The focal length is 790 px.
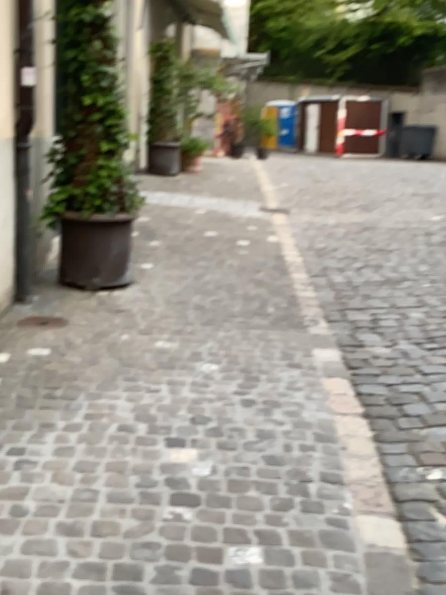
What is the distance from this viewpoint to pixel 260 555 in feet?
7.97

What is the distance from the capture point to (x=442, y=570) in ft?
7.95

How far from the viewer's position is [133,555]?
239 cm

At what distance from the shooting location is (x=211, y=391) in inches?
144

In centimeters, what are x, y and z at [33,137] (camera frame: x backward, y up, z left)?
(-484, 99, 118)

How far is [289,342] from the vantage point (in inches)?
175

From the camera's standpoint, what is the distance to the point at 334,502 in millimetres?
2776

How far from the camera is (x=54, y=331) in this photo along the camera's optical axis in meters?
4.33

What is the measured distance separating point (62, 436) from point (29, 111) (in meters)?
2.42

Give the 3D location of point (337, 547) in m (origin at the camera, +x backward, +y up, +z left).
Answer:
(-2.51, -0.79, -0.37)

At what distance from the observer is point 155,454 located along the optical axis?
3008mm

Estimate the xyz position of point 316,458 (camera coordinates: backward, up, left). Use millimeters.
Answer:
(-3094, -630, -364)

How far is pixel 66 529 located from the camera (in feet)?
8.19

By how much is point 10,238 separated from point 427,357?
95.4 inches
